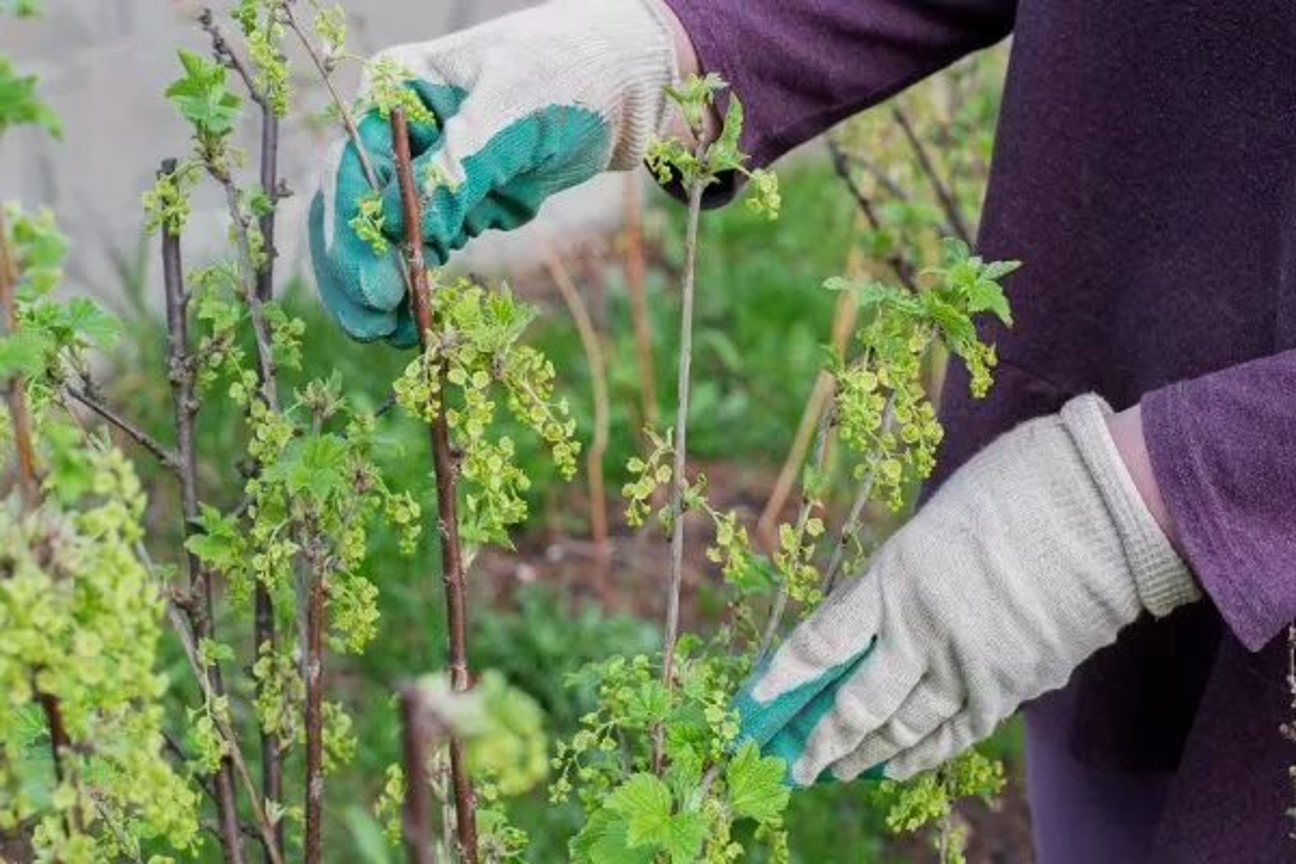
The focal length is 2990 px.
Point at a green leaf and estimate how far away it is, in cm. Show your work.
Pixel: (757, 785)
Opposite edges: (744, 744), (767, 821)
Apparent span = √((767 − 744)² + (821 − 744)²) = 80 px
Physical span ≈ 3.4 cm
Distance from the camera = focal length × physical span / apparent span = 2990 × 3.4 / 80 = 127.1 cm
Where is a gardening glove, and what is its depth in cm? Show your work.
Pixel: (970, 608)
Opposite edges: (776, 754), (1130, 482)
Apparent span = √((1130 − 776)² + (754 − 482)²) = 446 px
Physical span ≈ 19.6 cm
Distance from the camera = focal length × physical span / apparent span = 2990 × 19.6 / 446 = 131.4 cm
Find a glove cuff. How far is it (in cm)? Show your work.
Pixel: (1128, 510)
Opposite edges: (1074, 400), (1176, 608)
Apparent span = √((1176 − 1074)² + (608 − 400)²) = 232 px
Physical span ≈ 10.1 cm
Distance from the camera = focal length × physical span / apparent span = 2990 × 10.1 / 232 = 130.2 cm
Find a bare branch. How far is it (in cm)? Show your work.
Pixel: (679, 450)
Opposite edges: (657, 770), (700, 135)
Apparent span = √((700 − 657)² + (770 − 135)²) = 636 px
Physical span ≈ 27.5 cm
Distance from the camera = focal length × physical span / apparent span = 2990 × 27.5 / 636 = 129.3 cm
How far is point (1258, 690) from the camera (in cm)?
142.1
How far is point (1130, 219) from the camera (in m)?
1.466
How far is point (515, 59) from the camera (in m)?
1.395
